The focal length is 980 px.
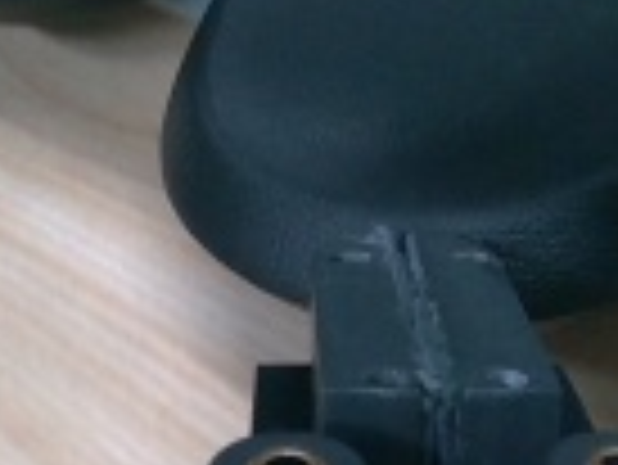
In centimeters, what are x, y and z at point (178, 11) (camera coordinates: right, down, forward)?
(-2.6, -4.4, 19.8)

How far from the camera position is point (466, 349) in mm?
83

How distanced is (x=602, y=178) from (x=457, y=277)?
18 mm

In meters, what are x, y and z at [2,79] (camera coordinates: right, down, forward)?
(-0.065, -0.032, 0.209)

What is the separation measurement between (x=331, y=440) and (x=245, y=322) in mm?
82

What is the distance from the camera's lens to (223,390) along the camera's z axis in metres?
0.15

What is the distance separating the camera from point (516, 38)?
0.419 feet

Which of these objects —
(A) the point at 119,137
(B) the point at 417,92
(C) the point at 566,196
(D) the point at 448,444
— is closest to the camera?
(D) the point at 448,444

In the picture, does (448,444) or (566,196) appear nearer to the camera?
(448,444)

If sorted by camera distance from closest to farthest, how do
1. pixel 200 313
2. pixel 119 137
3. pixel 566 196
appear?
pixel 566 196
pixel 200 313
pixel 119 137

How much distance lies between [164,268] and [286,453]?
9.7cm

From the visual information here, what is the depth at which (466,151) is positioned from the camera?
113 mm

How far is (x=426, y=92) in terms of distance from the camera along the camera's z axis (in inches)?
4.98

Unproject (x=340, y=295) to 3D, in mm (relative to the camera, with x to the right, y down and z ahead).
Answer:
(3, 6, 93)

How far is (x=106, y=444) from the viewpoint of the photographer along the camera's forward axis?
0.15 metres

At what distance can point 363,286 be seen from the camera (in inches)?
3.73

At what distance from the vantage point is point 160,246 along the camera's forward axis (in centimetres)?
17.1

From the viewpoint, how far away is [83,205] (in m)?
0.18

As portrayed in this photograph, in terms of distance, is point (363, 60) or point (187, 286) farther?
point (187, 286)

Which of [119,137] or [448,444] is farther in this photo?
[119,137]

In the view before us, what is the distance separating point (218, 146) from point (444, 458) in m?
0.07

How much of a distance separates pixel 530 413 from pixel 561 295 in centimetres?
2.8

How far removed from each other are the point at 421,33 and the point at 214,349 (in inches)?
2.30
